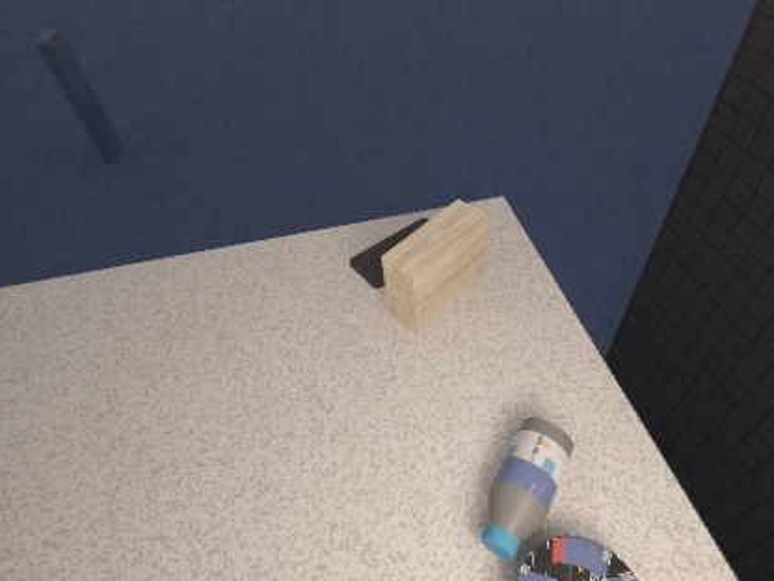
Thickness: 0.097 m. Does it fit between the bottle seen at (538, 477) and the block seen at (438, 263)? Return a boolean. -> True
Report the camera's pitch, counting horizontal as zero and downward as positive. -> Around 49°.
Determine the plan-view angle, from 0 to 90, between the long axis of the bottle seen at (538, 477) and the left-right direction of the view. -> Around 55°.
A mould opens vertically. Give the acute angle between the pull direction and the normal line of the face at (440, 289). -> Around 90°.
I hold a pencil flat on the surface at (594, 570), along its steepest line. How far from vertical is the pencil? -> Around 38°.
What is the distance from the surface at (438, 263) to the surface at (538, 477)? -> Around 0.238 m.
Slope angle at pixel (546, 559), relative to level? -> Around 57°.
